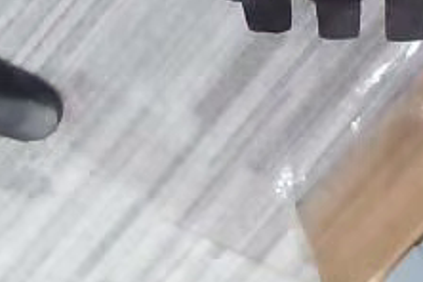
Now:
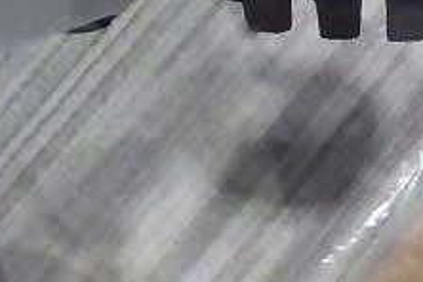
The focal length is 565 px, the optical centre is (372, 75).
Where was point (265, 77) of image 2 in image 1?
out of view
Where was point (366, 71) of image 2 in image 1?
out of view
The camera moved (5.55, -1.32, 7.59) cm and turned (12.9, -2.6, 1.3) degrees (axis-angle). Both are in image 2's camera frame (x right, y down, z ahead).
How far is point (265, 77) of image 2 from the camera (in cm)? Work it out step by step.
Match in image 1: out of view, so can't triangulate
Depth by eye ~ 59.8 cm
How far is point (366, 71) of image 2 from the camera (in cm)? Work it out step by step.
Match in image 1: out of view, so can't triangulate
Depth by eye ~ 62.8 cm
